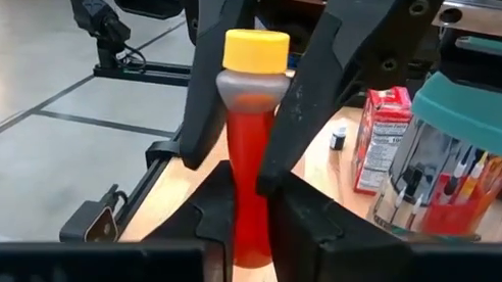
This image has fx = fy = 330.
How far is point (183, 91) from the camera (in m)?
2.720
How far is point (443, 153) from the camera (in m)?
0.209
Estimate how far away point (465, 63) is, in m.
0.132
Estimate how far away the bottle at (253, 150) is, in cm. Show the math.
Real size: about 6.7 cm
Edges: (253, 30), (253, 267)
Size in pixels = 267 - 30 = 237 px
Distance = focal length * real size / size in pixels = 330 * 6.7 / 237 = 9.3 cm
